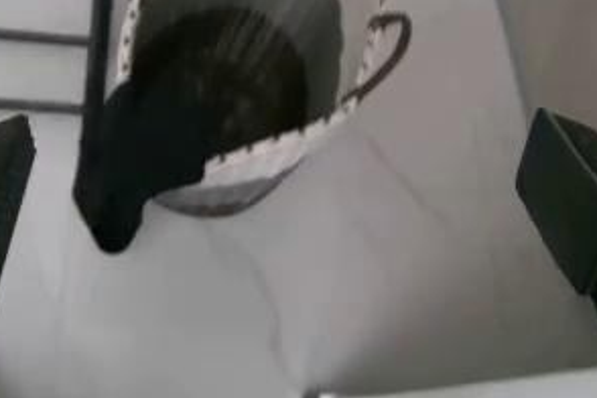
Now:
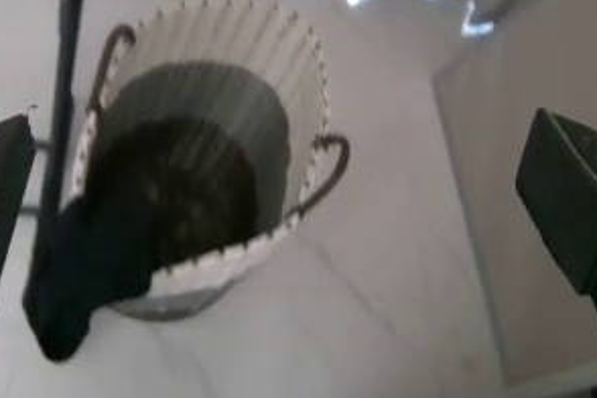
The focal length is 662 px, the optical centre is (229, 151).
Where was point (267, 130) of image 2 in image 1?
[316, 16]
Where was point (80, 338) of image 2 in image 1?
[132, 230]
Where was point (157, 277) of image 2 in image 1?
[210, 165]
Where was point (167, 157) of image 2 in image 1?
[211, 50]
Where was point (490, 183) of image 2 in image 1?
[549, 73]
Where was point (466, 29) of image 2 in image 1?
out of view
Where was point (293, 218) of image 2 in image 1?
[350, 102]
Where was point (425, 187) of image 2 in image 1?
[481, 77]
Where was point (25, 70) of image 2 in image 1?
out of view
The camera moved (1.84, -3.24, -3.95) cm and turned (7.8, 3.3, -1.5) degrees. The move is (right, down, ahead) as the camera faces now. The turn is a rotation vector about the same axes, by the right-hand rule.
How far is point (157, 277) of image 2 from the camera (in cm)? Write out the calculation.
Match in image 1: (210, 165)
Lens distortion: small
Corrected for the turn = (210, 165) rotated by (-7.8, -3.3, 1.5) degrees = (170, 255)
Parallax in y = 255 − 277 = -22 px
Pixels from centre = 255 − 151 = 104 px
Depth = (focal length × move down − pixels from centre × move ahead) ÷ parallax = (662 × (-3.24) − 104 × (-3.95)) ÷ (-22) = (-2144.88 − (-410.8)) ÷ (-22) = -1734.08 ÷ (-22) = 78.8 cm
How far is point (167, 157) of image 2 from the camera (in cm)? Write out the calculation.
Match in image 1: (211, 50)
Lens distortion: small
Corrected for the turn = (211, 50) rotated by (-7.8, -3.3, 1.5) degrees = (175, 140)
Parallax in y = 140 − 157 = -17 px
Pixels from centre = 140 − 151 = -11 px
Depth = (focal length × move down − pixels from centre × move ahead) ÷ parallax = (662 × (-3.24) − (-11) × (-3.95)) ÷ (-17) = (-2144.88 − 43.45) ÷ (-17) = -2188.33 ÷ (-17) = 128.7 cm
